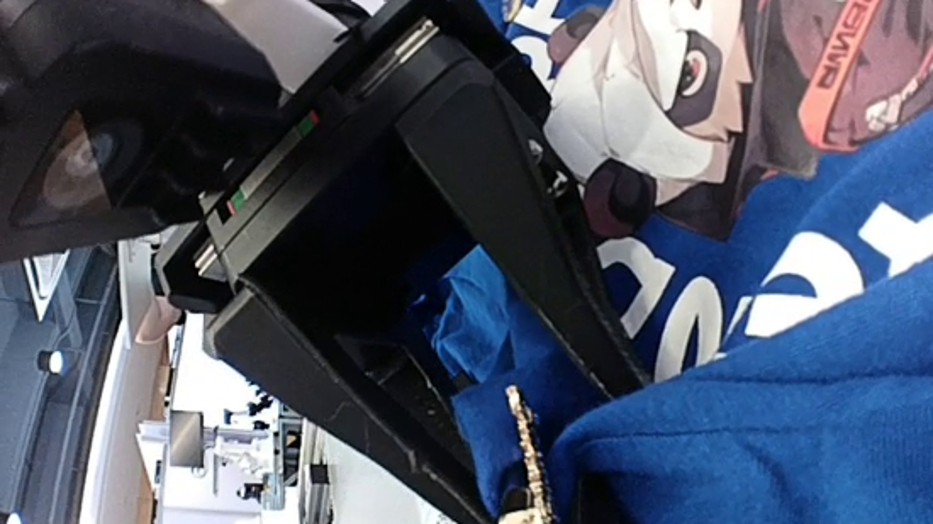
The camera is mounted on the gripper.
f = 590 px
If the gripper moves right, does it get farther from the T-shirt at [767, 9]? no
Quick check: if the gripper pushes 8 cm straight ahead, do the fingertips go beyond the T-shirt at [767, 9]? yes
